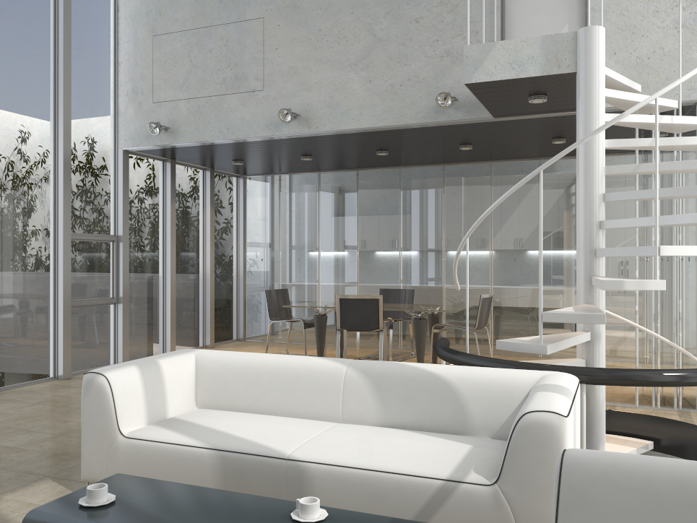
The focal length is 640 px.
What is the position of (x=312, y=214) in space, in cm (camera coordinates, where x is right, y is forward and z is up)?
(-56, 1001, 73)

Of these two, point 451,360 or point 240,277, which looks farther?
point 240,277

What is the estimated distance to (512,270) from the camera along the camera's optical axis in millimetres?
8799

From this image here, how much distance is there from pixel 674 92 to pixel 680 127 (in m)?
0.82

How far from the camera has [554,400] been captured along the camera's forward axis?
2765mm

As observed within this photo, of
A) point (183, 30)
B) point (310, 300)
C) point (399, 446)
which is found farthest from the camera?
point (310, 300)

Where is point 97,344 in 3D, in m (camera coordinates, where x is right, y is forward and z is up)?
(-3.01, 7.71, -1.00)

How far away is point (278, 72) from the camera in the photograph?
7084mm

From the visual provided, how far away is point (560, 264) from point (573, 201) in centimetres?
86

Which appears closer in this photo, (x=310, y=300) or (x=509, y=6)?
(x=509, y=6)

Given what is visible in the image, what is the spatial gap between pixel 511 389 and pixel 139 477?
1879 millimetres

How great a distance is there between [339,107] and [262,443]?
14.4ft

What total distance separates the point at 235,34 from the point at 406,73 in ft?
7.02

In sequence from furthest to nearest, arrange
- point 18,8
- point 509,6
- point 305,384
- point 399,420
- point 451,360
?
point 18,8
point 509,6
point 451,360
point 305,384
point 399,420

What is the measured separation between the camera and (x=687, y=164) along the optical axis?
4.35m

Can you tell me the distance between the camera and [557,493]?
2.01 meters

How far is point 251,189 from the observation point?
10.4 metres

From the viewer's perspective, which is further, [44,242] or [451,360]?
[44,242]

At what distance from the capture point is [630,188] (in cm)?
820

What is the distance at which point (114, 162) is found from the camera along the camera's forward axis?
7963 mm

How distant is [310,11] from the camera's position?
6.93 meters

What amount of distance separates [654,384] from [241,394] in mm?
2413

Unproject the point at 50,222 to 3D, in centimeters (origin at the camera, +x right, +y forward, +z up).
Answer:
(-327, 709, 43)
